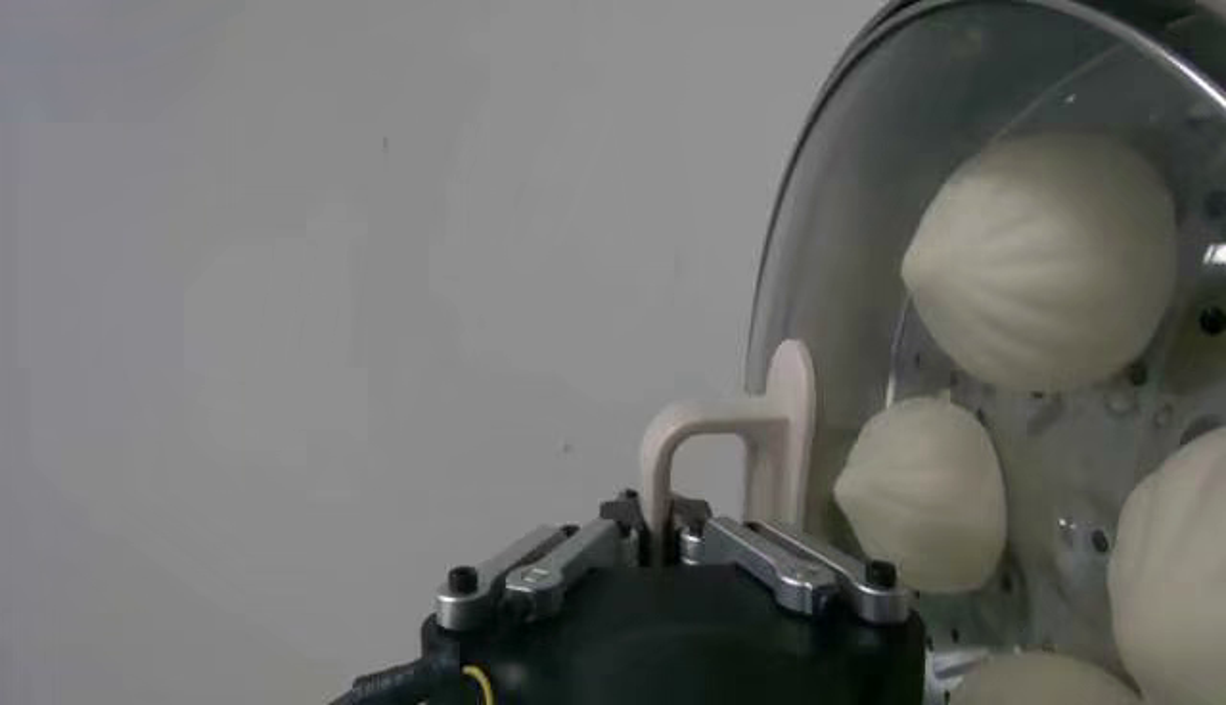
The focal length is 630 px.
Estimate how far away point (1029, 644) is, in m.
0.218
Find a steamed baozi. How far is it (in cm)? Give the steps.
Pixel: (1041, 253)
Opposite edges: (1039, 136), (1039, 389)
Size in the image = 389 - 136 = 253 px
Real size ≈ 7.2 cm
Depth = focal length × real size / size in the image = 630 × 7.2 / 253 = 17.9 cm
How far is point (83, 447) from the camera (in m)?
0.492
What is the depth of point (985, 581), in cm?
23.5
